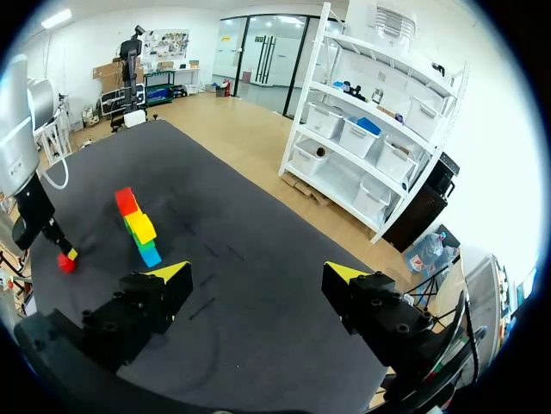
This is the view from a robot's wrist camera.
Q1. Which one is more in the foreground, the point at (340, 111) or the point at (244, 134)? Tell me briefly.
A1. I'd say the point at (340, 111).

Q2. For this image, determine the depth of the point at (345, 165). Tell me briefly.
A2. About 173cm from the camera.

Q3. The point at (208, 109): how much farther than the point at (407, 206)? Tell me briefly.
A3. 157cm farther.

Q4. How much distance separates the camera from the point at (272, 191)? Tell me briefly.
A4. Roughly 159cm from the viewpoint.

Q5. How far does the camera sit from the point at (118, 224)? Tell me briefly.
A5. Depth: 31cm.

